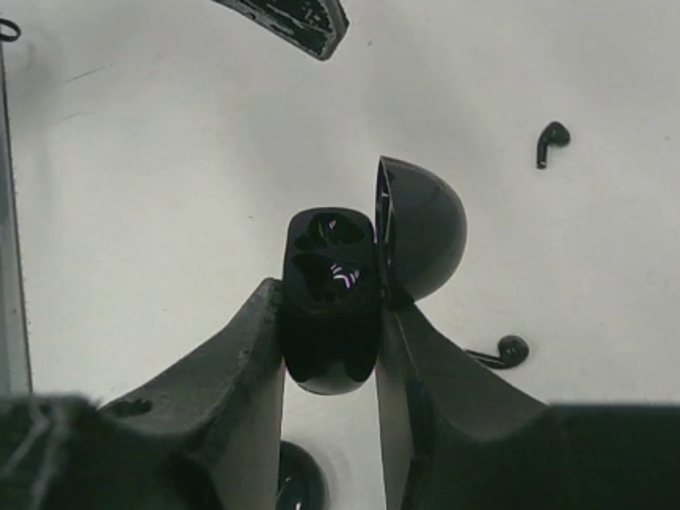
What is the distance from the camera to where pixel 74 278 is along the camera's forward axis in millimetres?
375

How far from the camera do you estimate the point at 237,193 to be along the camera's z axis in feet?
1.272

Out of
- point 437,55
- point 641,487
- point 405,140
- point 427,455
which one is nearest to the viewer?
point 641,487

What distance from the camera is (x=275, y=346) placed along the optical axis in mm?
114

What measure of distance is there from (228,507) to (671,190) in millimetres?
348

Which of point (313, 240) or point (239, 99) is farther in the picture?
point (239, 99)

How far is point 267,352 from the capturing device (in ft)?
0.343

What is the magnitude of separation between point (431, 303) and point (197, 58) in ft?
0.878

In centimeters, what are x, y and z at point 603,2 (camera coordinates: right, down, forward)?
(18.9, -18.1, 42.5)

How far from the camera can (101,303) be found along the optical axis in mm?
363

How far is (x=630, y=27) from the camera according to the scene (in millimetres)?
411

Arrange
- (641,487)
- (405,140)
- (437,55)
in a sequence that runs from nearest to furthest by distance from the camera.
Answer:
(641,487)
(405,140)
(437,55)

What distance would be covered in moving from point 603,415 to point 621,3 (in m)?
0.469

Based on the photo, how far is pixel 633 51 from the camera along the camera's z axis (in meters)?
0.399

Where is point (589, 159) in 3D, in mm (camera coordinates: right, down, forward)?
(149, -58, 362)

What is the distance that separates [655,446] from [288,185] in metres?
0.359

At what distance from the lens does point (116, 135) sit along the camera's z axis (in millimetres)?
429

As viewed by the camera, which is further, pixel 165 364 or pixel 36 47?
pixel 36 47

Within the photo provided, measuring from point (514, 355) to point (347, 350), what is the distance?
20.7 cm

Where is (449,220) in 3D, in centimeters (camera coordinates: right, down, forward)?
(2.2, -0.7, 12.3)

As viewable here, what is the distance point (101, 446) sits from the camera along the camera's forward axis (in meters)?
0.040

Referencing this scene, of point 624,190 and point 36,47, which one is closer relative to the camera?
point 624,190

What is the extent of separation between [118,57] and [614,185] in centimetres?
37.4
